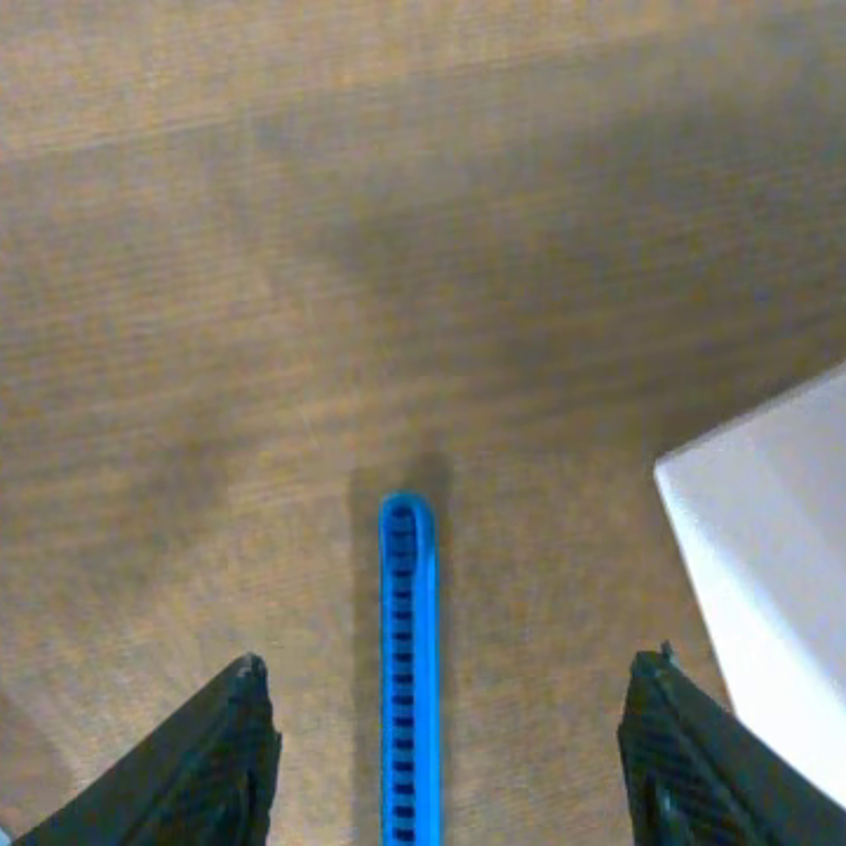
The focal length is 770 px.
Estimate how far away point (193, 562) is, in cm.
17.7
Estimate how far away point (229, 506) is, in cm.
18.1
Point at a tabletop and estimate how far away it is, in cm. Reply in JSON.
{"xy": [55, 280], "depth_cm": 19.1}
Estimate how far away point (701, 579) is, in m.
0.174
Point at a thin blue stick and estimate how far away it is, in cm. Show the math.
Pixel: (405, 598)
Edges: (381, 669), (440, 668)
Apparent span = sqrt((440 - 381)^2 + (669 - 668)^2) = 59 px
Real span: about 1.3 cm
Depth = focal length * real span / apparent span = 770 * 1.3 / 59 = 17.0 cm
